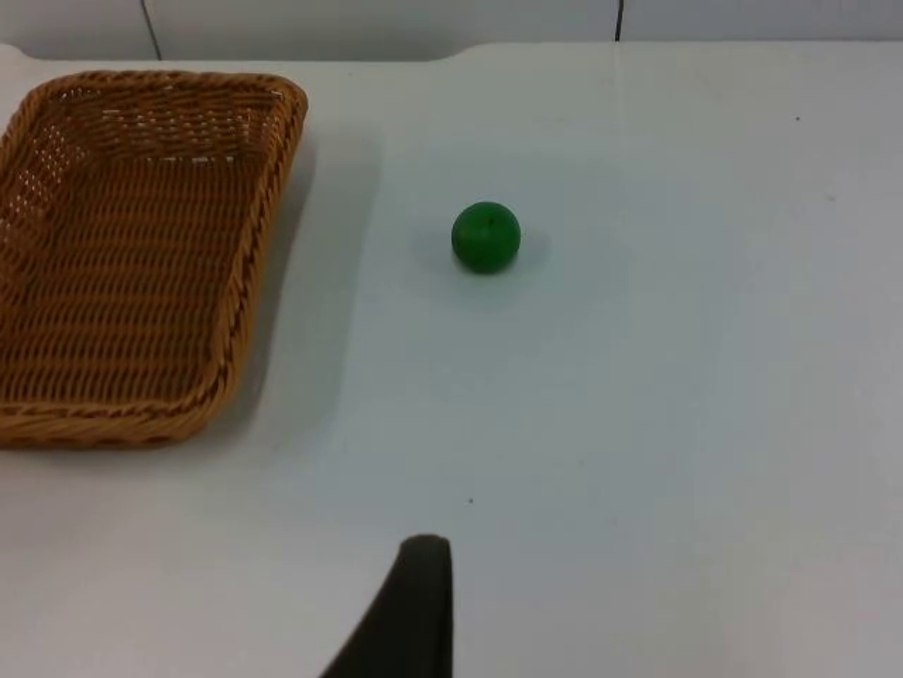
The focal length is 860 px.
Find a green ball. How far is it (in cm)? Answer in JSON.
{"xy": [486, 236], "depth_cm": 53.0}
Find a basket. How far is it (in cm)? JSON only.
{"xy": [268, 170], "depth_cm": 53.0}
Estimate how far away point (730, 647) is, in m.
0.390
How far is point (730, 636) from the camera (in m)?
0.394
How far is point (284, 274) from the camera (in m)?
0.558
